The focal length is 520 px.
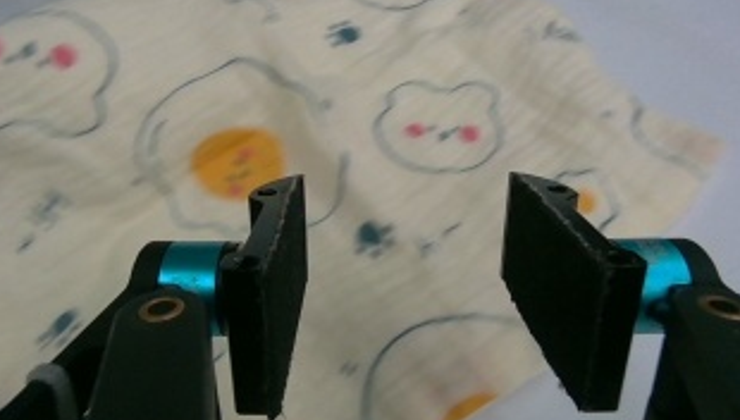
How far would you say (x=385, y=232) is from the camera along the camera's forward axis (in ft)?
0.670

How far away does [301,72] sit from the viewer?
0.239m

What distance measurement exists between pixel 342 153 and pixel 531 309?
13.6 cm

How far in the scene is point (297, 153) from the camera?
0.719ft

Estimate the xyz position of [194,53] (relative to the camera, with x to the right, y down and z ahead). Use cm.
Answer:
(-8.4, -7.5, 24.2)

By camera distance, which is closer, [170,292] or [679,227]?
[170,292]

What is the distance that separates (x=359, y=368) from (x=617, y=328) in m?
0.119

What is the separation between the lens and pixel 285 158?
0.218 meters

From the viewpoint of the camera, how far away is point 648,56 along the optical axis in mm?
249

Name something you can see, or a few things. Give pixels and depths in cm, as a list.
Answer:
- cloth [206,101]: 23.0 cm

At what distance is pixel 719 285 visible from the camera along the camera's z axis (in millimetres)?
76

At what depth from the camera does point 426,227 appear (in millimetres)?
206

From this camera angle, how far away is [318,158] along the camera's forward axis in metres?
0.219

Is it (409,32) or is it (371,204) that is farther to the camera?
(409,32)

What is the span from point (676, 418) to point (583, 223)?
0.030 m

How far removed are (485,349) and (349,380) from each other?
0.161 feet

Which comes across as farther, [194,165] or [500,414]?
[194,165]

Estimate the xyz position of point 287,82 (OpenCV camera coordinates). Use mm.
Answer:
(-38, -59, 236)
